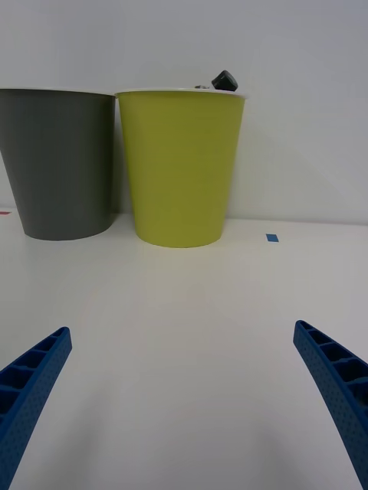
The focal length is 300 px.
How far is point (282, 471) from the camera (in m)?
0.180
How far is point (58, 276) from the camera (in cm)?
39.3
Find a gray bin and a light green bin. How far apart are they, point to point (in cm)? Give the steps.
Gray bin: at (59, 164), depth ≈ 44.9 cm
Light green bin: at (182, 168), depth ≈ 43.2 cm
Gap across the image ≈ 18.4 cm
Depth gap = 44.9 - 43.2 = 1.7 cm
Total distance = √(gap across the image² + depth gap²) = √(18.4² + 1.7²) = 18.5 cm
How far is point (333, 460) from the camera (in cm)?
18.7
